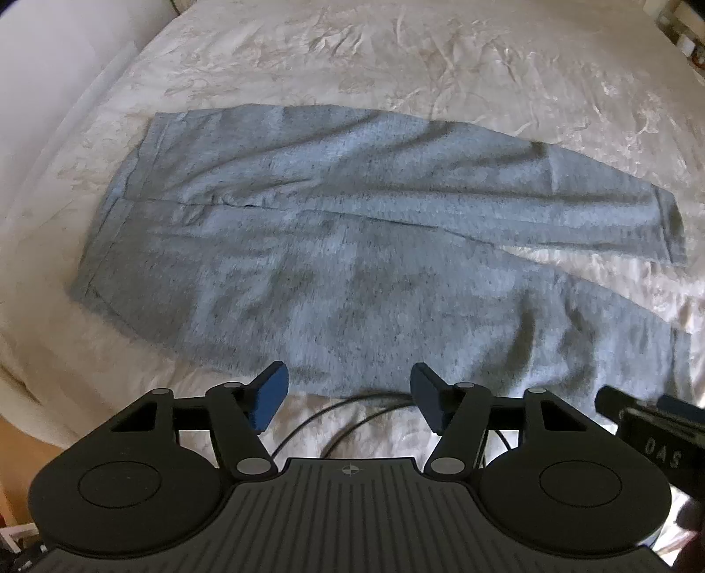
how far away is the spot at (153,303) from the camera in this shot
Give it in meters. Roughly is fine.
about 0.34 m
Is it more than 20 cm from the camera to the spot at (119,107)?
yes
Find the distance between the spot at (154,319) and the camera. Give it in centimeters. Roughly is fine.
about 34 cm
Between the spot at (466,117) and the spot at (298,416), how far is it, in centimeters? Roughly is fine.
about 44 cm
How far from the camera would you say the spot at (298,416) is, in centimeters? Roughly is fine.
about 31 cm
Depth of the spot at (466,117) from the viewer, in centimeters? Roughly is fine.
about 39 cm
